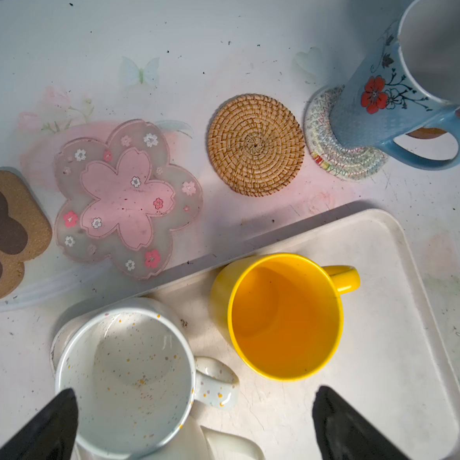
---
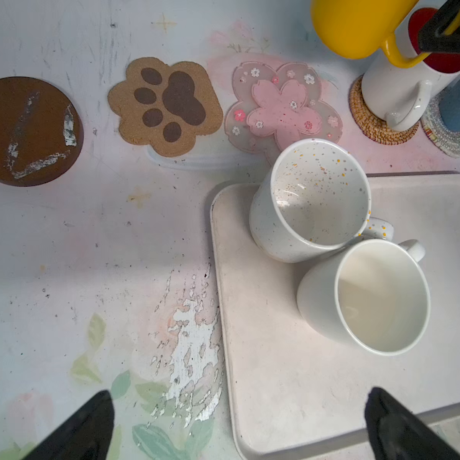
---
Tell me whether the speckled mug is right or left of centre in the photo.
Right
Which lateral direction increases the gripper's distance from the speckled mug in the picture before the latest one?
Right
